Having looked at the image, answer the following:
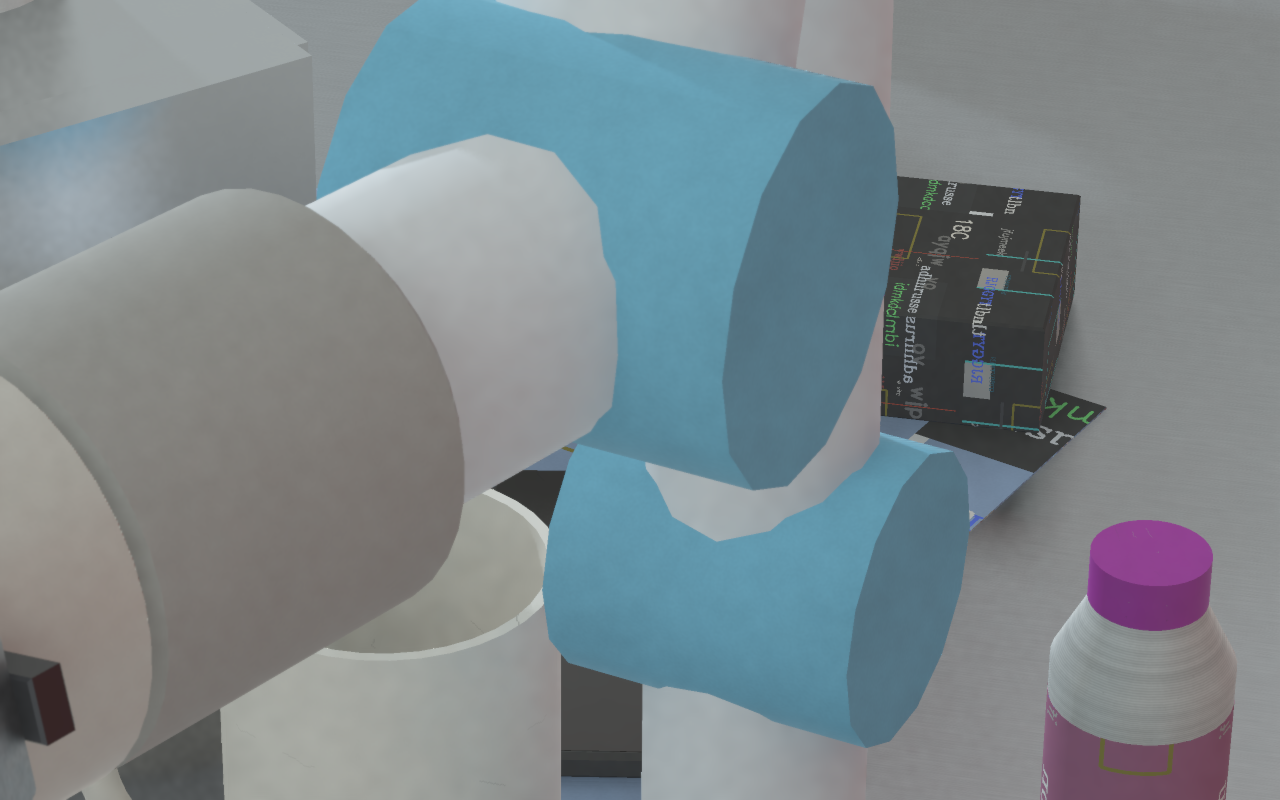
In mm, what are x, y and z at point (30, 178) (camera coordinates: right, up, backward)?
(-142, 52, -1066)

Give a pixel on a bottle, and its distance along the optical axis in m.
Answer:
(1141, 675), 1.112 m

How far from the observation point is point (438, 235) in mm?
687

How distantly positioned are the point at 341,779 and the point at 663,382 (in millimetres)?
393

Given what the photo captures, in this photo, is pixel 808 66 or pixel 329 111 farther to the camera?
pixel 329 111

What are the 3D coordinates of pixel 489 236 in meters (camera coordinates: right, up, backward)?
(-0.023, 0.025, -0.691)

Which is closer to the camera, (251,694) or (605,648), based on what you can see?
(605,648)

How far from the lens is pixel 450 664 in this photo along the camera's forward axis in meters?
1.065

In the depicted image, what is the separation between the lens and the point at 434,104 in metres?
0.718

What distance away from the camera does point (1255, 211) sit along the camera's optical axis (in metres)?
1.480

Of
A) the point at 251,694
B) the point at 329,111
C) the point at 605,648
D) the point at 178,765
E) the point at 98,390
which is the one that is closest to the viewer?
the point at 98,390

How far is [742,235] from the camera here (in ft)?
2.281

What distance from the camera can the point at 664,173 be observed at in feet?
2.301

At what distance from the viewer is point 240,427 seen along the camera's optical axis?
639 mm

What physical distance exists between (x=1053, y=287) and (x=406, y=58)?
656 millimetres

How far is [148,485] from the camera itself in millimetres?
626

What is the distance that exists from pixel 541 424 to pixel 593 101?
53 millimetres

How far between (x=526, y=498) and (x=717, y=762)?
0.311m
